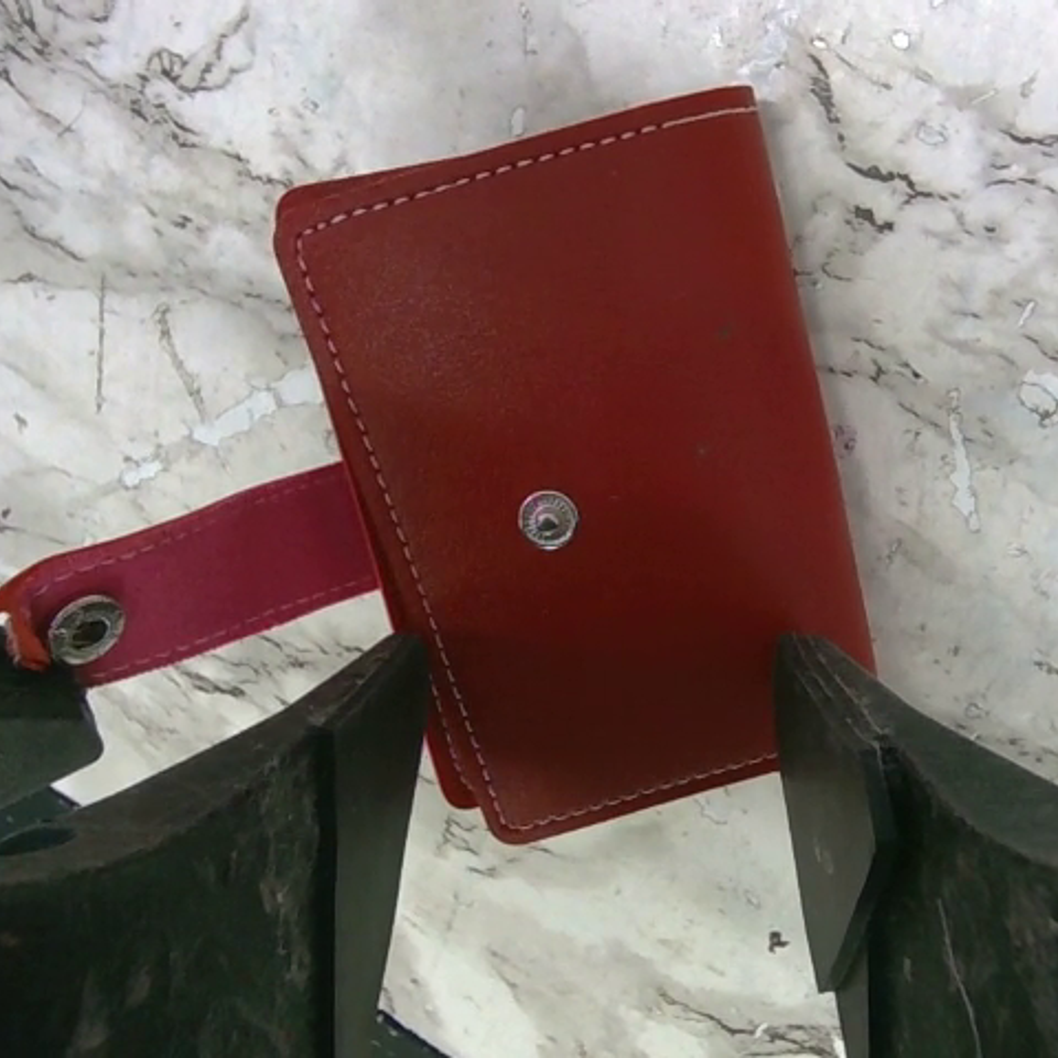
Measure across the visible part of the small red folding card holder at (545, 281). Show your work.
Real span ≈ 10.7 cm
Edges: (9, 611), (823, 417)
Apparent span = sqrt((823 - 9)^2 + (611 - 417)^2) = 837 px
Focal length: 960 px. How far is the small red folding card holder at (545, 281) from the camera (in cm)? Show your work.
Distance = focal length * real span / apparent span = 960 * 10.7 / 837 = 12.3 cm
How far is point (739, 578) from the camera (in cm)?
14.5
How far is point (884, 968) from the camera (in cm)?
9.0
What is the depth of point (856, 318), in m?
0.155
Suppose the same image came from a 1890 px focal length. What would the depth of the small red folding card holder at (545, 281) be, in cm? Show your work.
Distance = focal length * real span / apparent span = 1890 * 10.7 / 837 = 24.2 cm
